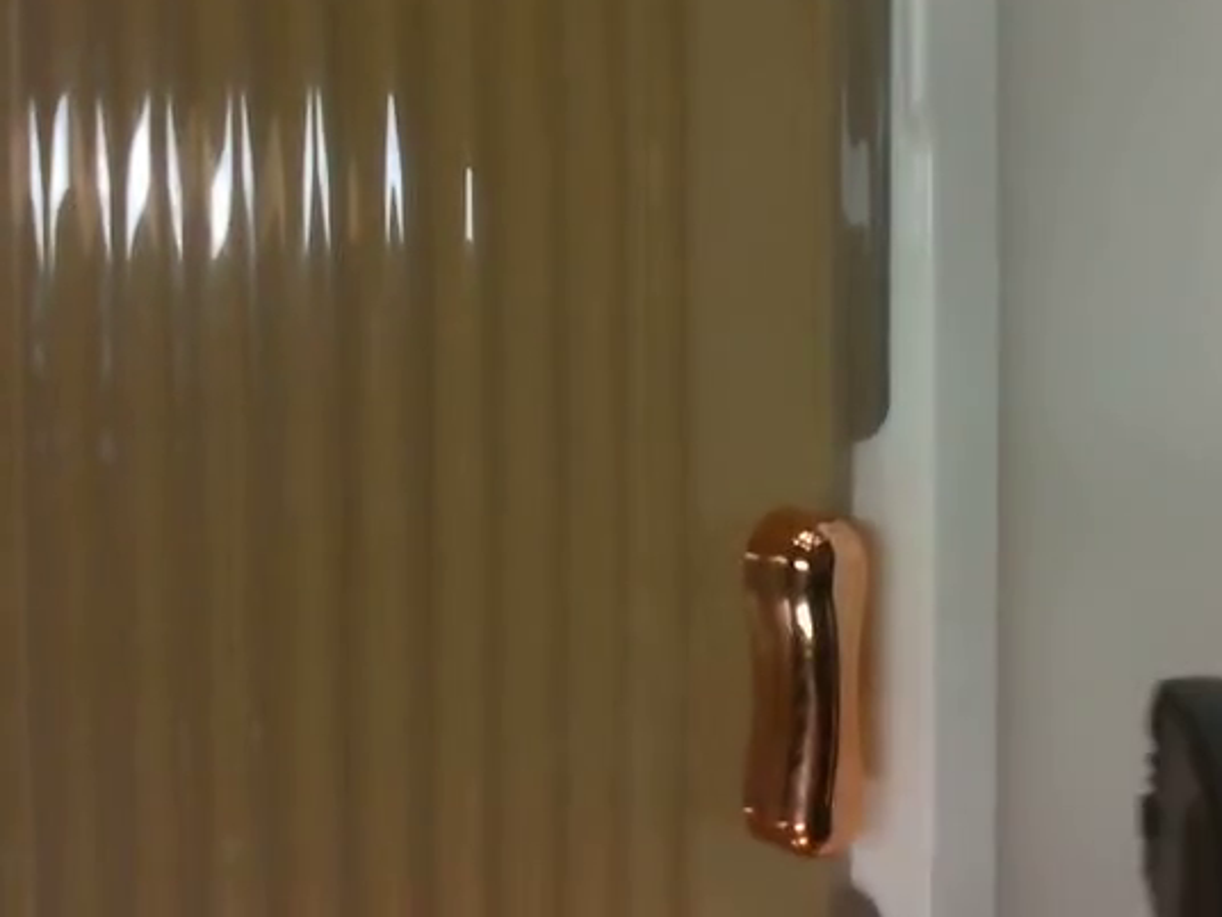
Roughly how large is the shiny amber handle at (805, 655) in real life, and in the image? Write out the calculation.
True span: about 4.6 cm
Opposite edges: (805, 514), (805, 854)
Span in the image = 854 - 514 = 340 px
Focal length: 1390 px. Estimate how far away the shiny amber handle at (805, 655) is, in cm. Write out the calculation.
Depth = focal length * true span / span in the image = 1390 * 4.6 / 340 = 18.8 cm
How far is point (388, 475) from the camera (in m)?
0.168
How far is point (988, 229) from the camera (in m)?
0.177
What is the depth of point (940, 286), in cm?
17.5
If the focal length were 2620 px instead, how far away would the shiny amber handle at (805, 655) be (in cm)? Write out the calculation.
Depth = focal length * true span / span in the image = 2620 * 4.6 / 340 = 35.4 cm
